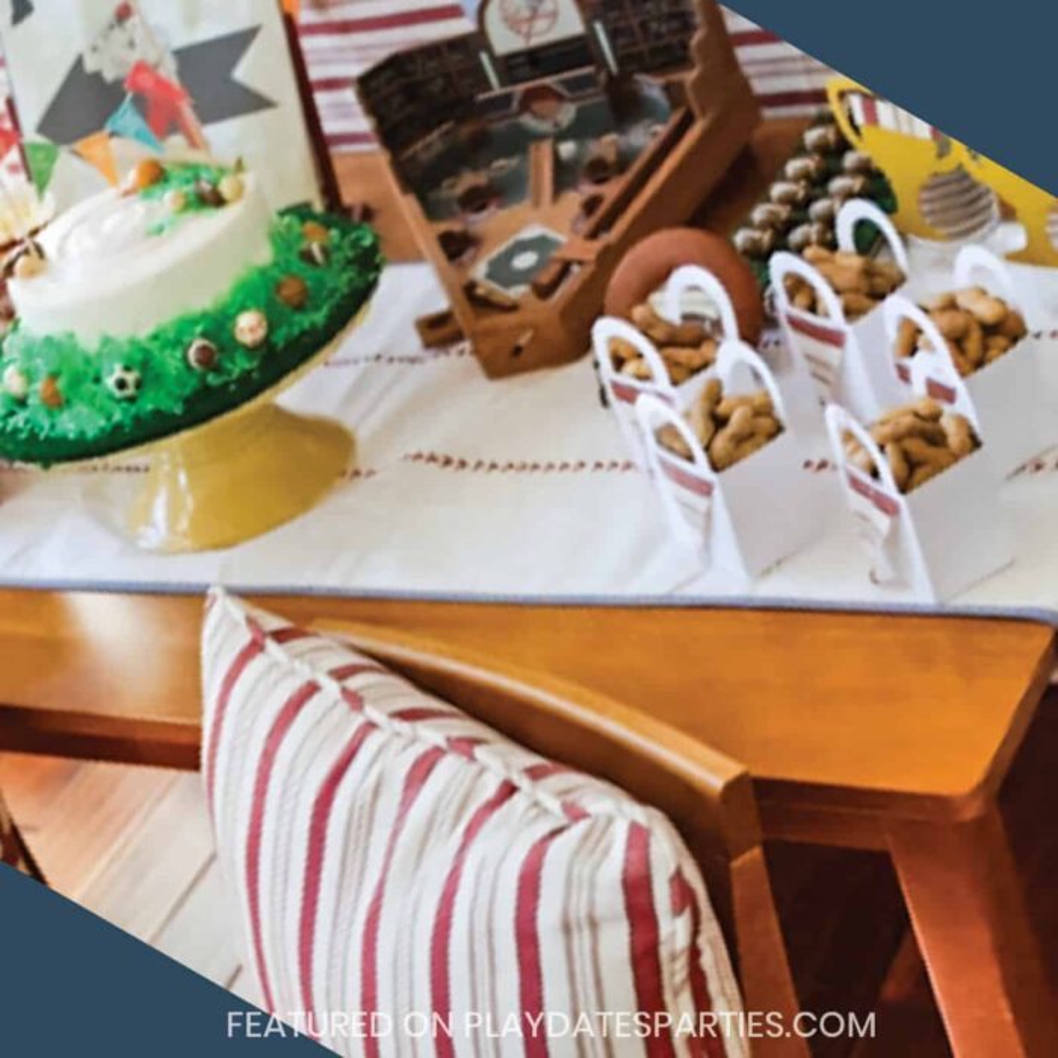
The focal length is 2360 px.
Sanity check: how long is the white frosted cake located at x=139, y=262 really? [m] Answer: It's about 0.21 m long.
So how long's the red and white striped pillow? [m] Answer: 0.39 m, roughly.
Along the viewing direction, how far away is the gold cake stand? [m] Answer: Estimated at 1.98 m.
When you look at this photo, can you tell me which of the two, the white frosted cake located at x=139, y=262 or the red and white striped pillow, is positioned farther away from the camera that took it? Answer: That's the white frosted cake.
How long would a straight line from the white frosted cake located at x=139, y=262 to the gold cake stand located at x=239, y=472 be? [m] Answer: 0.22 m or so.
